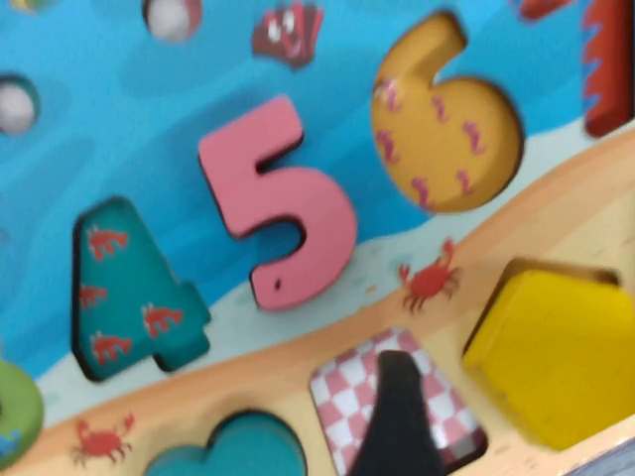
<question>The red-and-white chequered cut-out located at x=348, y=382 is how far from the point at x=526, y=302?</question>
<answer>The distance is about 4.3 centimeters.</answer>
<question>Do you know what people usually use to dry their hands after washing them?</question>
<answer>A towel.</answer>
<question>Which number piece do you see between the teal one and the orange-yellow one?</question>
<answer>The pink 5.</answer>
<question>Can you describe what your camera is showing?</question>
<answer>I see a colourful sea-themed puzzle board with number and shape pieces, and a blurry dark object at the bottom edge that may be part of my gripper.</answer>
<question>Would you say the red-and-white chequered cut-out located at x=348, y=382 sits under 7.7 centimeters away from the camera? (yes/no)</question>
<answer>No</answer>
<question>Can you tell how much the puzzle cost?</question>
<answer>No, I can't tell its price from what I see.</answer>
